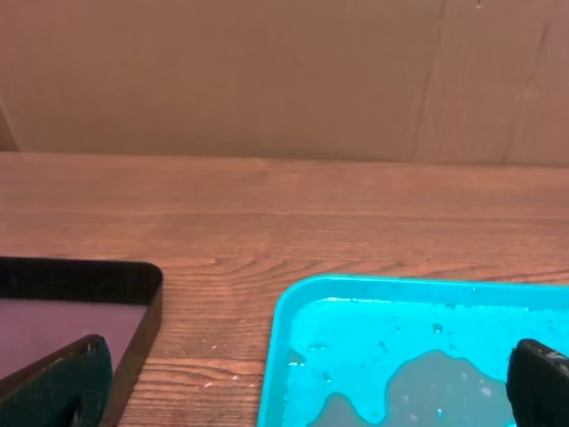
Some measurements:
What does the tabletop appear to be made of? The tabletop appears to be made of wood.
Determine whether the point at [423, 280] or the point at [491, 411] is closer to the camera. The point at [491, 411].
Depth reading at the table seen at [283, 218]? 472 mm.
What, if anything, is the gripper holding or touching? The gripper does not appear to be holding anything.
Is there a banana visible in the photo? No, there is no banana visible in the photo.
